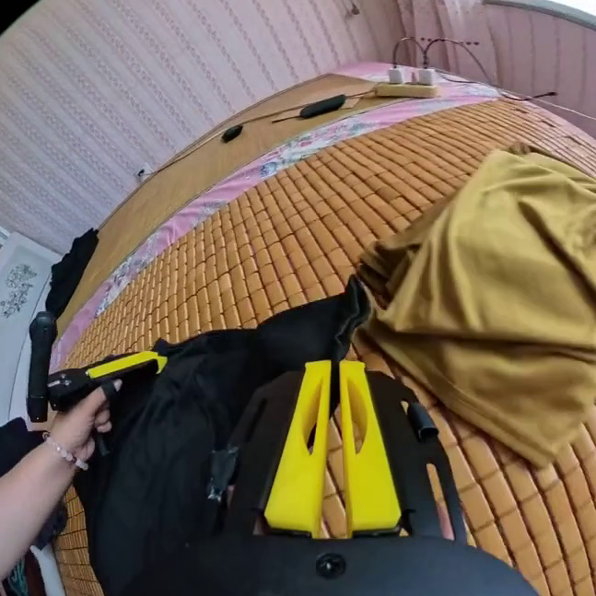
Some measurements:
Operator: What's the distance to point (472, 185) from the camera position, in centimeters?
Robot: 21.4 cm.
Operator: Can you tell if point (462, 471) is more than 7.7 cm away from the camera? Reply YES or NO.
Robot: YES.
Operator: Where along the depth axis is point (519, 560), counting from the camera, in centimeters?
Robot: 7.9 cm.
Operator: Along the viewing direction, how far away is point (293, 481), in centimeters?
Robot: 5.7 cm.
Operator: What's the range from the camera to point (300, 502), in centimeters?
Robot: 5.1 cm.
Operator: point (506, 236) or point (379, 221) nearer to camera
Robot: Point (506, 236).
